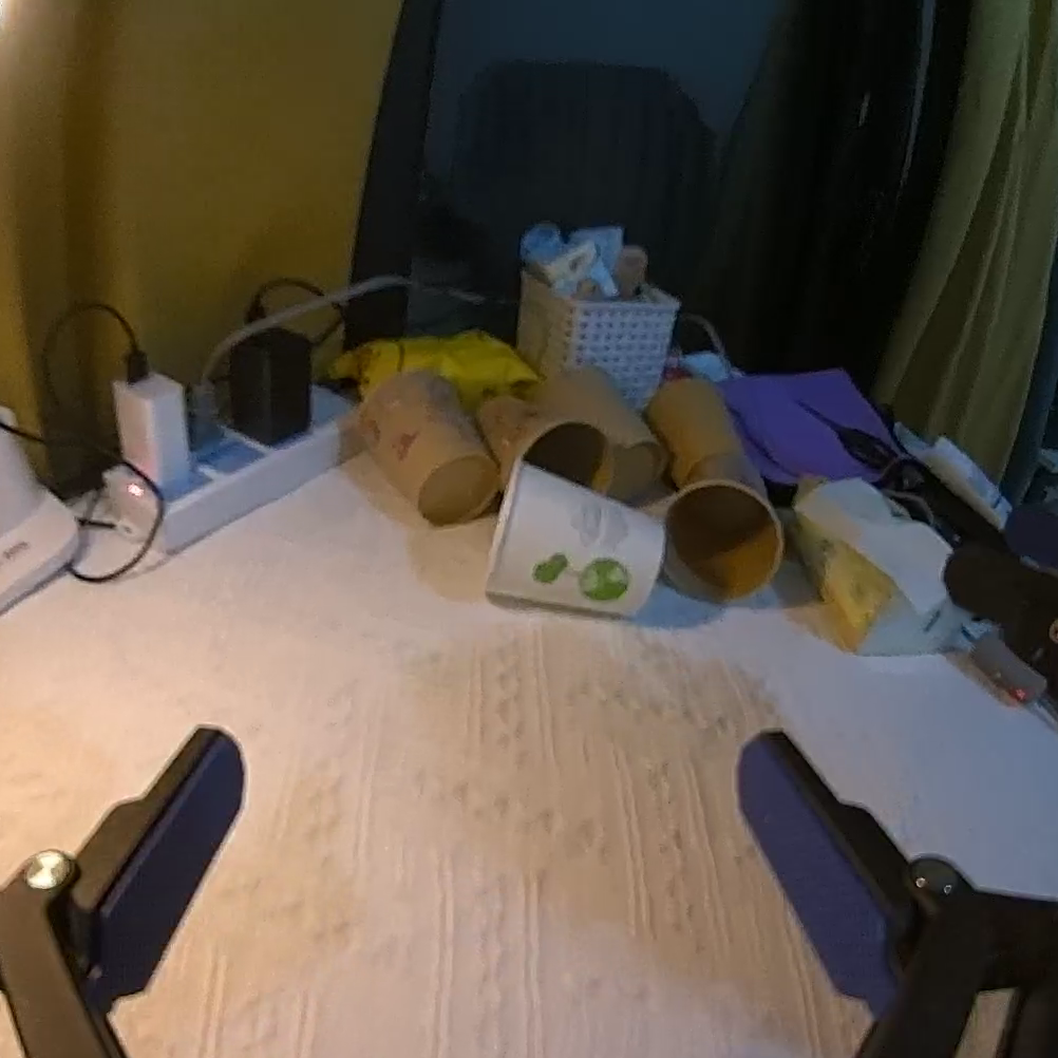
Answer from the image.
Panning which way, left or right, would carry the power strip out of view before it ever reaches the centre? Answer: right
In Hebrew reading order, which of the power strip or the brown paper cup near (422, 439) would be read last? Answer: the power strip
